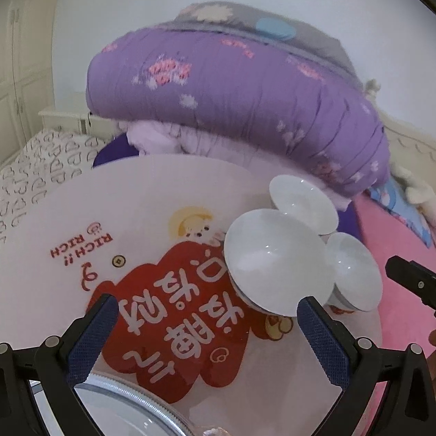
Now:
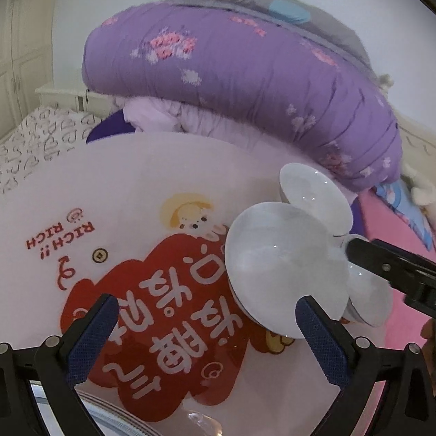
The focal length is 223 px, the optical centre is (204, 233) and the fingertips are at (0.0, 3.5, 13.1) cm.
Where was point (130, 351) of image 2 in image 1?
[147, 340]
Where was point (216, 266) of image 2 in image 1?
[218, 267]
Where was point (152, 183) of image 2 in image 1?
[160, 199]
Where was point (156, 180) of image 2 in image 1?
[163, 197]
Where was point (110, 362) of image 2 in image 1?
[129, 350]
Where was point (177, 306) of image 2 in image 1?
[187, 301]
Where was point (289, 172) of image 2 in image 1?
[278, 183]
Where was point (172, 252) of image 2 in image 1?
[180, 257]
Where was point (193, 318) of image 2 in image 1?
[201, 311]
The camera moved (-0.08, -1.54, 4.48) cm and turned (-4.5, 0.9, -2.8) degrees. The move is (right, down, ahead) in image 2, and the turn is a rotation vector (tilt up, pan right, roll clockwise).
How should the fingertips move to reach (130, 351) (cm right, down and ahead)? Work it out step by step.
Same point in image 1: (147, 340)
Lens distortion: too large to triangulate
Depth by eye: about 18.0 cm
Right of the camera: about -7.1 cm
Down from the camera: about 11.1 cm
Offset = (right, down, depth) - fingertips = (-7.1, 11.1, 18.0) - (0.0, 3.5, 13.1) = (-7.1, 7.6, 4.9) cm
Between the fingers? no
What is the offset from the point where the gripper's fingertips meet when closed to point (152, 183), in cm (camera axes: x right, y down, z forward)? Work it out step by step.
Same point in image 1: (160, 199)
Lens distortion: small
With the camera's turn undone = (160, 199) rotated by (4.5, -0.9, 2.8) degrees = (158, 178)
Parallax in x = 158 - 152 = 6 px, too small to triangulate
Depth by eye: about 30.2 cm
Right of the camera: about -7.4 cm
Down from the camera: about -7.1 cm
Offset = (right, down, depth) - fingertips = (-7.4, -7.1, 30.2) - (0.0, 3.5, 13.1) = (-7.4, -10.6, 17.1) cm
Between the fingers? no
